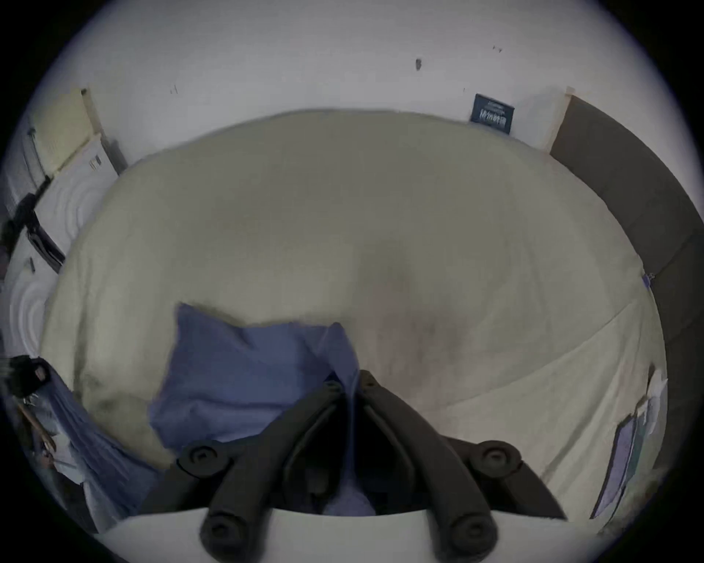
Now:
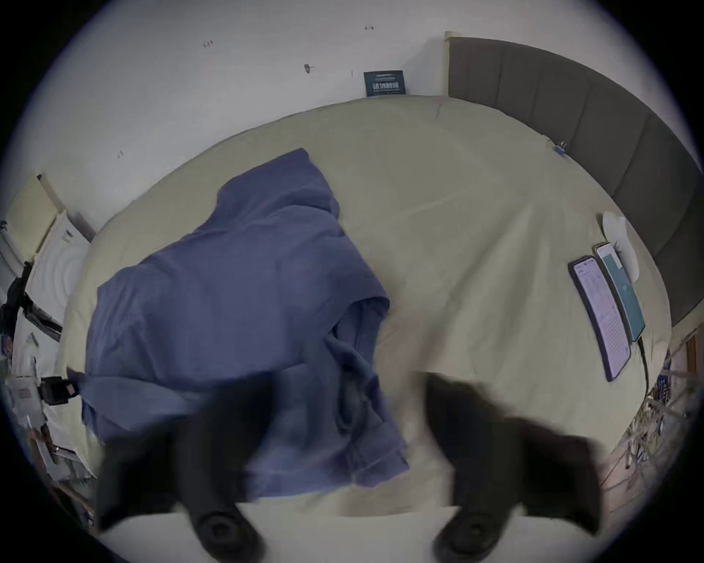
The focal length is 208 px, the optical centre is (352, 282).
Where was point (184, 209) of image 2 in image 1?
[224, 195]
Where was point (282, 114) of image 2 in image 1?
[372, 107]
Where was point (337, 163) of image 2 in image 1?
[471, 230]
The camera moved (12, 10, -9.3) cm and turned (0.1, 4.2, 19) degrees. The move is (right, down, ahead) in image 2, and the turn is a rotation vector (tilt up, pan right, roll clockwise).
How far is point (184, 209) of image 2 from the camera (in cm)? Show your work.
Same point in image 1: (224, 195)
Lens distortion: too large to triangulate
Depth ~ 34.0 cm
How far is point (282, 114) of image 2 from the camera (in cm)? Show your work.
Same point in image 1: (372, 107)
Lens distortion: too large to triangulate
Depth ~ 64.5 cm
